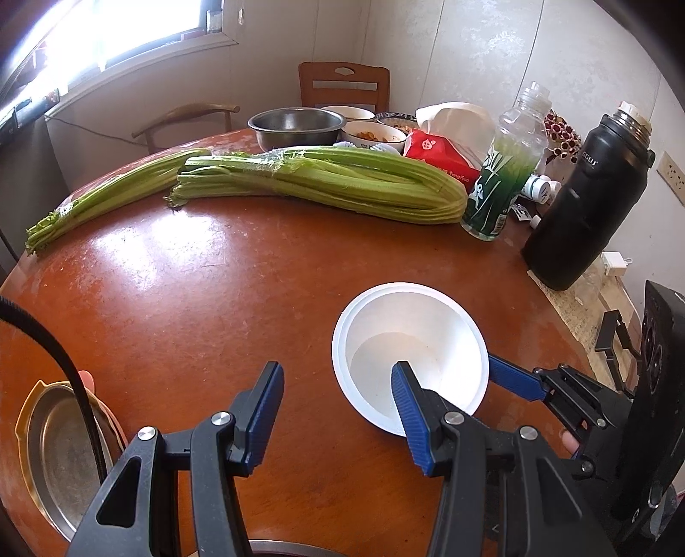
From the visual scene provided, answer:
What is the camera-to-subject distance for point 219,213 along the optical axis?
295 millimetres

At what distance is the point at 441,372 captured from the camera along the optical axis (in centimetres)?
17.1

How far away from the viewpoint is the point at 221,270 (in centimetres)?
24.5

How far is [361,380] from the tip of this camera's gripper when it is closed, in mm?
46

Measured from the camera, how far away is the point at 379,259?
0.902 feet

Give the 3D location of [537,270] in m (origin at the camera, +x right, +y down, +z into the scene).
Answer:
(0.278, -0.042, 0.293)

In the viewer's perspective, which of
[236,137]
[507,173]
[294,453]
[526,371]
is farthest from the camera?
[236,137]

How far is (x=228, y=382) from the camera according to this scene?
0.184 meters

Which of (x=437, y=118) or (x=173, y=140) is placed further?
(x=173, y=140)

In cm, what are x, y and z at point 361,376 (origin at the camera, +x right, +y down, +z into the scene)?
(1.4, 5.2, 17.1)

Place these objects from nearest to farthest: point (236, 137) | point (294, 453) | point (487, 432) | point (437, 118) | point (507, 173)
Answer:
point (487, 432), point (294, 453), point (507, 173), point (437, 118), point (236, 137)

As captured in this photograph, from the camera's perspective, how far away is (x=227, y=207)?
0.303 metres

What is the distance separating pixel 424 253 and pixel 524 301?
5.69 inches

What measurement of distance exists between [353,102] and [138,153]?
976 mm

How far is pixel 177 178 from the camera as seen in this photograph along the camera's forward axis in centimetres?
31.0

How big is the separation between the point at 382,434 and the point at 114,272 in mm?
332

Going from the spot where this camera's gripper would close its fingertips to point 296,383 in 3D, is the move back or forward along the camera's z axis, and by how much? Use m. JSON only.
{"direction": "forward", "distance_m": 0.061}

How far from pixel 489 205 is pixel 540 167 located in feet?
1.425

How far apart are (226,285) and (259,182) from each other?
0.471 ft

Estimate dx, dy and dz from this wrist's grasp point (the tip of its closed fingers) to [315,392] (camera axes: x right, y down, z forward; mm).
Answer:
(-18, 35, 59)

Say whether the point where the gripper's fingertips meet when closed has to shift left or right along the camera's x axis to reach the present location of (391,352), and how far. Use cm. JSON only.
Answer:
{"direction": "right", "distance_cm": 3.6}

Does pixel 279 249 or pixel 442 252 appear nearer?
pixel 279 249

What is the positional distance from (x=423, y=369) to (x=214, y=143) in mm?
556

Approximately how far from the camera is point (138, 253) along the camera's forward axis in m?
0.246

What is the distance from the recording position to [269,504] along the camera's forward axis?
0.136 metres

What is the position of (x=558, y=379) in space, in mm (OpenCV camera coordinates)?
(144, 52, 123)

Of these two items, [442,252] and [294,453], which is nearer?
[294,453]
